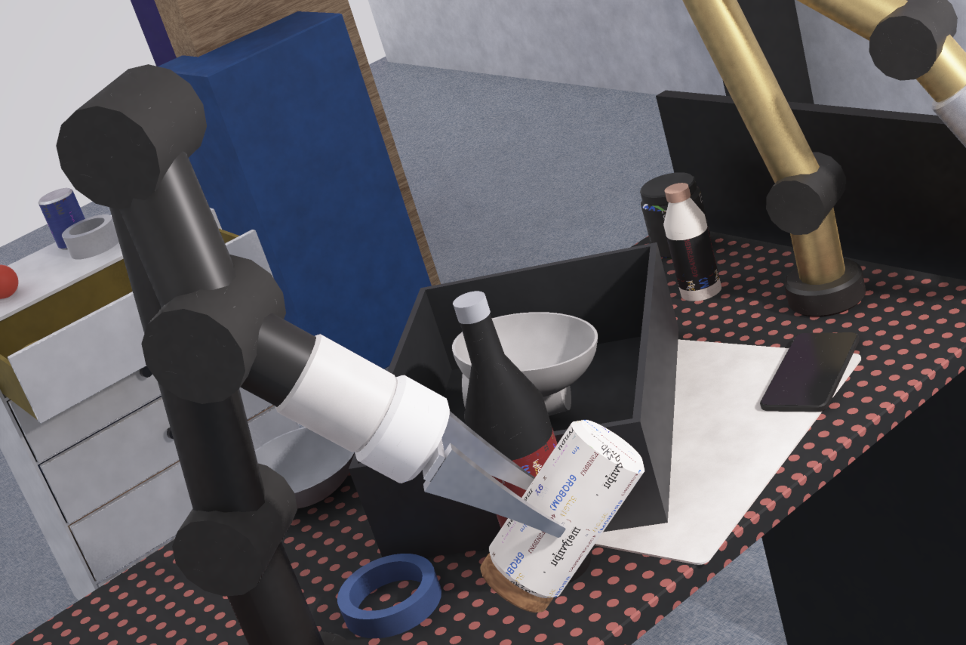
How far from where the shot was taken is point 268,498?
1267 mm

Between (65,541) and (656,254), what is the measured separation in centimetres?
175.8

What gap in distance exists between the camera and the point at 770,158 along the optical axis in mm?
1663

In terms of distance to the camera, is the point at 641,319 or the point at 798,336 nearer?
the point at 798,336

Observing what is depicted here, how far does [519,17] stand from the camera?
5.607m

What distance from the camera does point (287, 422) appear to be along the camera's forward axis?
10.415 ft

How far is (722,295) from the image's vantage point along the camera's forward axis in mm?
1837

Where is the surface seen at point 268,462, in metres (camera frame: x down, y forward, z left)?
(0.166, 1.729, 0.255)

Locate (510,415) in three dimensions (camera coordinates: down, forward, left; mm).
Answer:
(85, 1322, -25)

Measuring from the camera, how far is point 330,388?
1.105 meters

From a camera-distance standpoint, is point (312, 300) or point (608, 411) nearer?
point (608, 411)

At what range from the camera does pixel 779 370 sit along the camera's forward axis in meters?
1.619

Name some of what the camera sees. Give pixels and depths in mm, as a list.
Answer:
- bowl (541, 347): 1647 mm
- phone (810, 372): 1596 mm

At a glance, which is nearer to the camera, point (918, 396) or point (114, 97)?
point (114, 97)

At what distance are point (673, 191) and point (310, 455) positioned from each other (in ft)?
1.797

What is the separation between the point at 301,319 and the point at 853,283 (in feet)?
7.040

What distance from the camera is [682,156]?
2.054 meters

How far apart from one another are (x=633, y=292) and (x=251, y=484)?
67.1 centimetres
